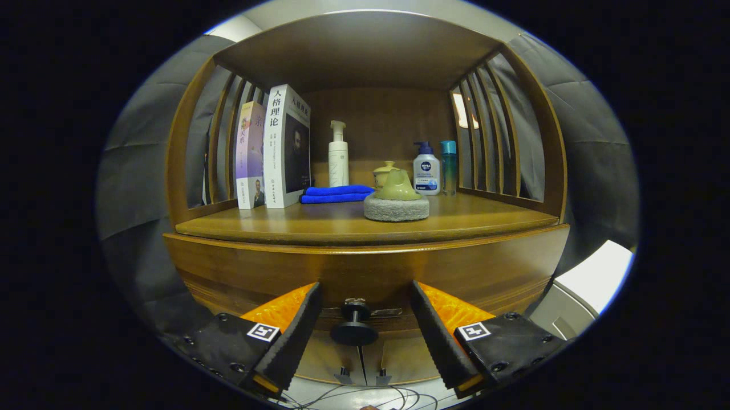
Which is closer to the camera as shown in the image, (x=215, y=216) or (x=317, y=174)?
(x=215, y=216)

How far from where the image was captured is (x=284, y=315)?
0.087 meters

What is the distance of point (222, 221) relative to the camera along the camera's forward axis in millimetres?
197

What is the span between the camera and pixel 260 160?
29.7cm

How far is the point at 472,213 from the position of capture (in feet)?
0.693

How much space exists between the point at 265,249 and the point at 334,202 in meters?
0.199

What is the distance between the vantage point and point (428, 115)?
44.1cm

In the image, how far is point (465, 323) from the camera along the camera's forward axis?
0.075 meters

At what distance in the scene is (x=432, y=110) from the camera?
1.431 feet

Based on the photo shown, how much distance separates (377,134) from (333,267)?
43.5 cm

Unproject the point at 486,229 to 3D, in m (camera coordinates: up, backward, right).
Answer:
(-0.019, -0.154, 0.113)

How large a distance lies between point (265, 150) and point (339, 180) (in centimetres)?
16.9

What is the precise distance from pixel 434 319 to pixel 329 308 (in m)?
0.094

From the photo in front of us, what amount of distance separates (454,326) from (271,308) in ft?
0.361

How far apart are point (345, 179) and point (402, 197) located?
0.225m

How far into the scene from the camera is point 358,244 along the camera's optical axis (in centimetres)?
14.9

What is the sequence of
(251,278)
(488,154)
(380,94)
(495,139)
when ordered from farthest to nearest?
(380,94), (488,154), (495,139), (251,278)

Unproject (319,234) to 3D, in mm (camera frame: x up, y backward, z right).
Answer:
(-21, -154, -43)

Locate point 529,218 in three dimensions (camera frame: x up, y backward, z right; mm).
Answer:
(-8, -170, 200)

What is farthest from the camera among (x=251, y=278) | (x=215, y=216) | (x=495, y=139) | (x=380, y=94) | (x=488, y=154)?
(x=380, y=94)

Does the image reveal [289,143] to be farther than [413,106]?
No

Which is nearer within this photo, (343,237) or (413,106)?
(343,237)

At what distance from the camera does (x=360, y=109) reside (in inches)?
17.36
